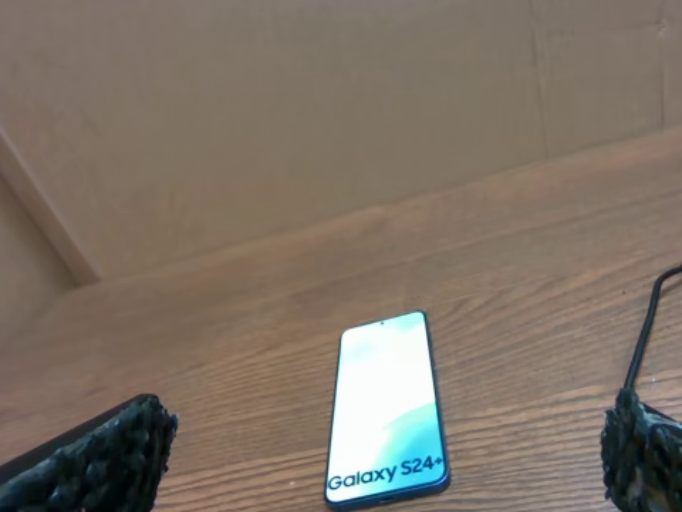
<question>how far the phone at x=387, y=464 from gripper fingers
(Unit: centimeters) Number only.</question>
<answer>19.7</answer>
